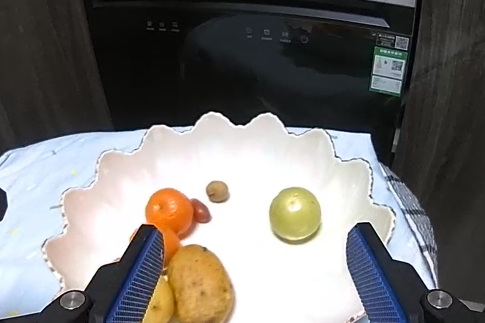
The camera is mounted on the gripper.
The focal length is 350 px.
> If the rough brown potato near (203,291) slides left in the image, does the sideways gap between it and the smooth green fruit near (295,216) get smaller?
no
> If the rough brown potato drifted to the left in the image and the smooth green fruit near (295,216) didn't move, would the two get closer horizontally?
no
> If you index the photo as a matrix with rows counted from the top, does the rough brown potato sit in an earlier row than the smooth green fruit near (295,216)?
no
